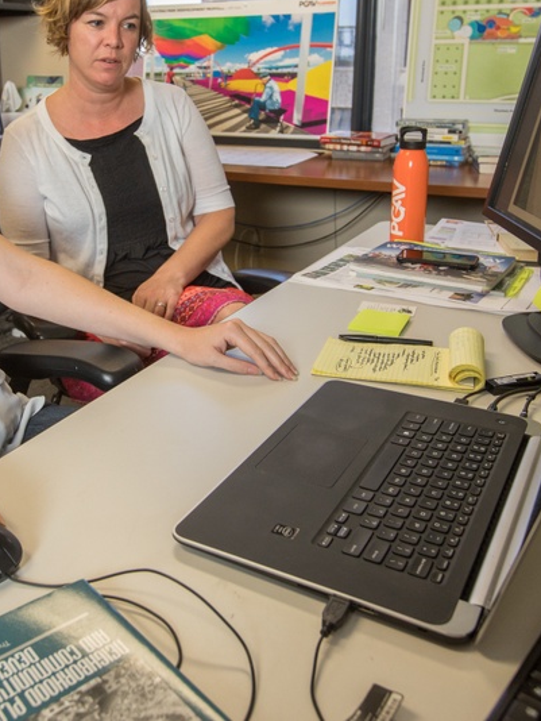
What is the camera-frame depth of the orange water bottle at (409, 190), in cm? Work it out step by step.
Edge pixels: (412, 125), (407, 241)
Real span parallel to the image plane ~ 23.7 cm
Span in pixels = sqrt((412 - 407)**2 + (241 - 125)**2) = 116 px
Focal length ~ 790 px
Distance from the camera = focal length * real span / span in pixels = 790 * 23.7 / 116 = 161.4 cm
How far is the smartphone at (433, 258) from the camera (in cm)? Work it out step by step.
Edge pixels: (397, 254), (479, 263)
Real span parallel to the image plane ~ 14.9 cm
Span in pixels = sqrt((479 - 397)**2 + (263 - 254)**2) = 82 px
Distance from the camera = focal length * real span / span in pixels = 790 * 14.9 / 82 = 143.5 cm
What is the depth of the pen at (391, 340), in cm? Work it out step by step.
Edge pixels: (338, 337), (433, 342)
Real span parallel to the image plane ~ 13.4 cm
Span in pixels = sqrt((433 - 338)**2 + (342 - 337)**2) = 95 px
Distance from the camera = focal length * real span / span in pixels = 790 * 13.4 / 95 = 111.4 cm
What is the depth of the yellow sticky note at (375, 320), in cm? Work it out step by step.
Edge pixels: (351, 320), (407, 324)
Real span parallel to the image plane ~ 8.3 cm
Span in pixels = sqrt((407 - 351)**2 + (324 - 320)**2) = 56 px
Distance from the camera = focal length * real span / span in pixels = 790 * 8.3 / 56 = 117.1 cm
